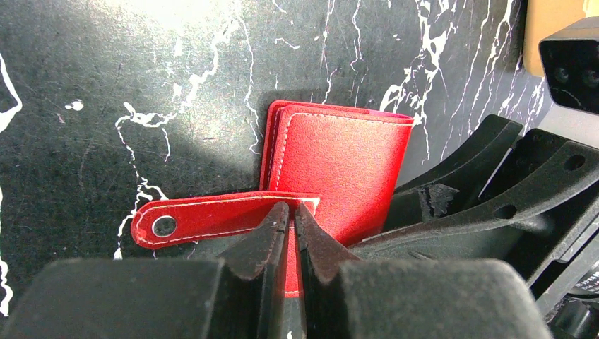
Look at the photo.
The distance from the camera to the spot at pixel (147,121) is one hundred ten millimetres.
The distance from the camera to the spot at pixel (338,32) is one hundred forty-eight millimetres.
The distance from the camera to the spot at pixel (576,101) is one hundred sixty-five millimetres.
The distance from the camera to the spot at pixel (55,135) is ninety-five millimetres.
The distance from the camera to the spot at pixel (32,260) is one hundred three millimetres.
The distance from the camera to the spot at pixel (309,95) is one hundred fifty-one millimetres.
